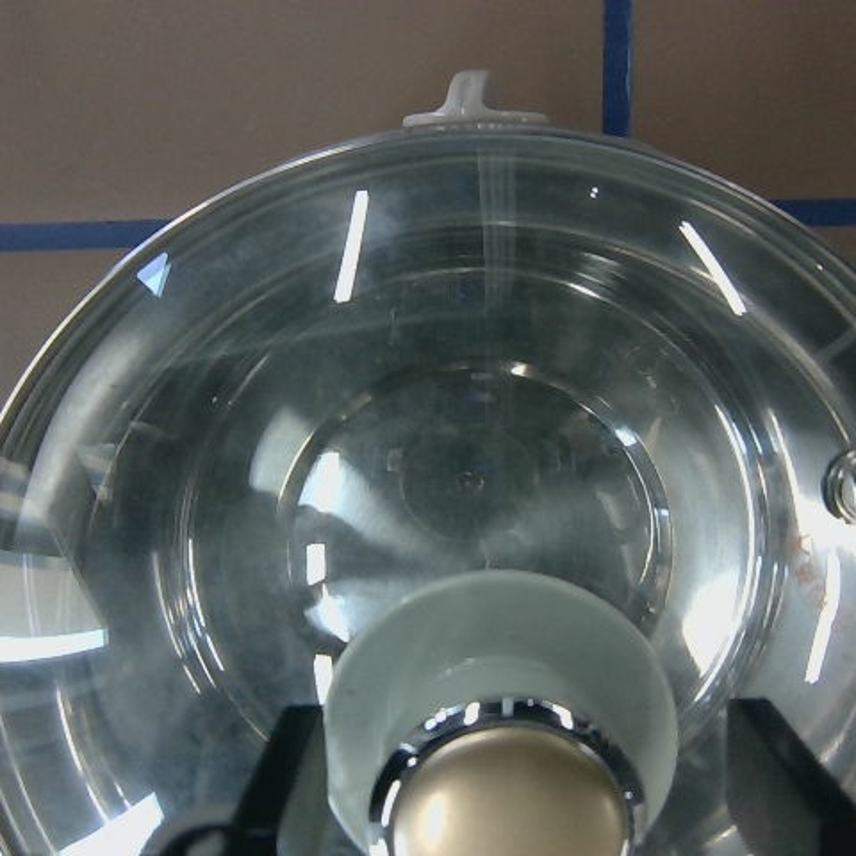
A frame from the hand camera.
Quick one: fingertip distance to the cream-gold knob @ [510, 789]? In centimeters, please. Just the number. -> 2.9
